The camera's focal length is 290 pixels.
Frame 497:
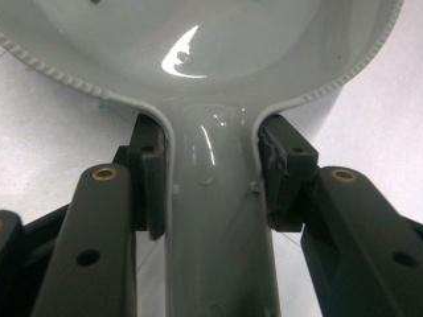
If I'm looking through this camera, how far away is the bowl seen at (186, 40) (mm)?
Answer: 114 mm
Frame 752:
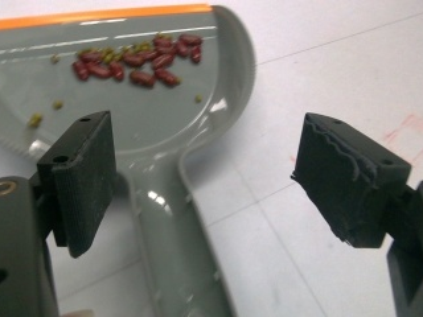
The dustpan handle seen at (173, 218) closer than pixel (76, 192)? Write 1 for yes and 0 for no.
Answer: 0
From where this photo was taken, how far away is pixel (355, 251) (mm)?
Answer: 168 mm
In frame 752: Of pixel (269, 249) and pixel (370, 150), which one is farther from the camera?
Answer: pixel (269, 249)
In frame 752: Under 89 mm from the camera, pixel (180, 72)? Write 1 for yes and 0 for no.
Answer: 0
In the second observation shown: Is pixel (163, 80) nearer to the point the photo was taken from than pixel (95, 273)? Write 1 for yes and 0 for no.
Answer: 0
